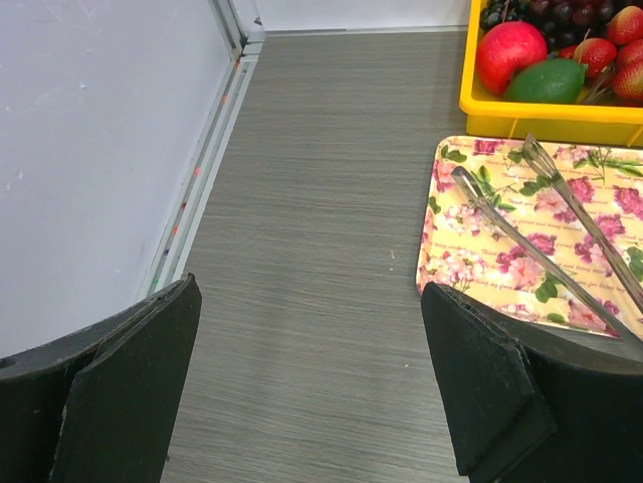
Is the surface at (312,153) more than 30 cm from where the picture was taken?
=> Yes
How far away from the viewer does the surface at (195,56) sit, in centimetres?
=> 58 cm
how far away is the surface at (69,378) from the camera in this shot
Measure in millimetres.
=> 69 mm
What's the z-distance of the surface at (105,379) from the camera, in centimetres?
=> 8 cm
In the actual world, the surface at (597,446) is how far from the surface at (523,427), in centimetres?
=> 2 cm
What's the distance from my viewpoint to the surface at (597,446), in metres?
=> 0.06 m
